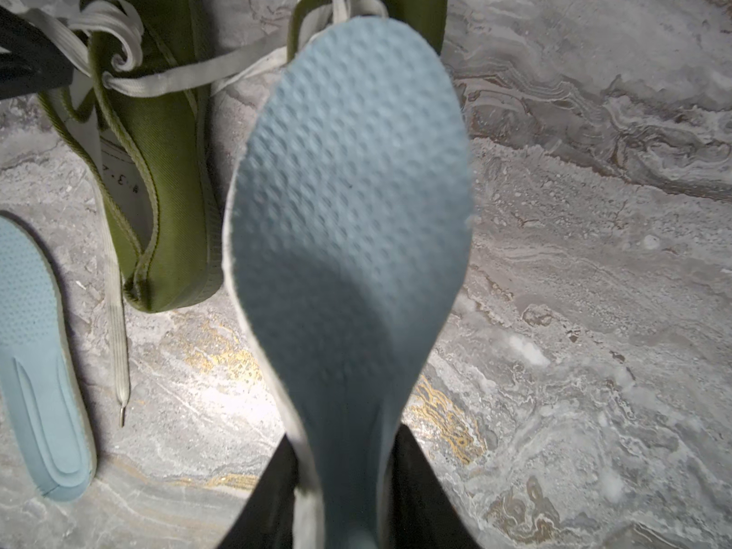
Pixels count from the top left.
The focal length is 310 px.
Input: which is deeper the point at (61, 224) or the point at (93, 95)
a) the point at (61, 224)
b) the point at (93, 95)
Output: a
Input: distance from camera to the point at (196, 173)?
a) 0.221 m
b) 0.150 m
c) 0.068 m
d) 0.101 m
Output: a
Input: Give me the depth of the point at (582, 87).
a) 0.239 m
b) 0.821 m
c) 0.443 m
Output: a
